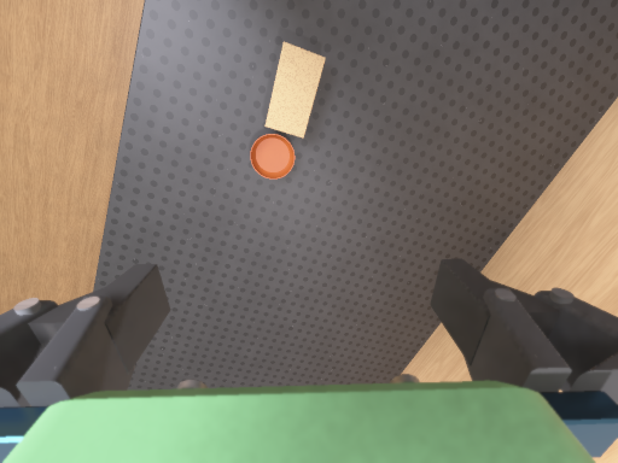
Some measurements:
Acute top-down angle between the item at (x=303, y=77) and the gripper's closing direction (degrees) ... 73
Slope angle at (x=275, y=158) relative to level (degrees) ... 0
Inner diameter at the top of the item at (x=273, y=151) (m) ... 0.06
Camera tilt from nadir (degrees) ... 26
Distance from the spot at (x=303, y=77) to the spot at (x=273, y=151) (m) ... 0.11
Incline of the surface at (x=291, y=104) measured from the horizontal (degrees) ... 0
